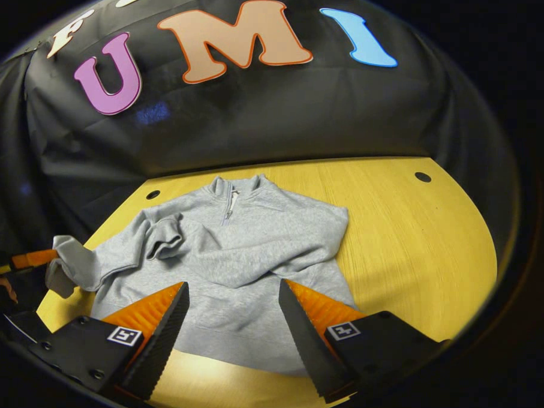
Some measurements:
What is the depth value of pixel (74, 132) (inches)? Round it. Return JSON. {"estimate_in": 15}
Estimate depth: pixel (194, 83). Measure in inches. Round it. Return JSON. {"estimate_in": 15}
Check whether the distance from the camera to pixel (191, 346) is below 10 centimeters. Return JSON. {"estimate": false}
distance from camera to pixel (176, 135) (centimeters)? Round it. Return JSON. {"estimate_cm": 50}
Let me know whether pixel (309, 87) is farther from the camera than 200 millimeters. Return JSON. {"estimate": true}
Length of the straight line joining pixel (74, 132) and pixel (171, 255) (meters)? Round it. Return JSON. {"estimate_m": 0.69}
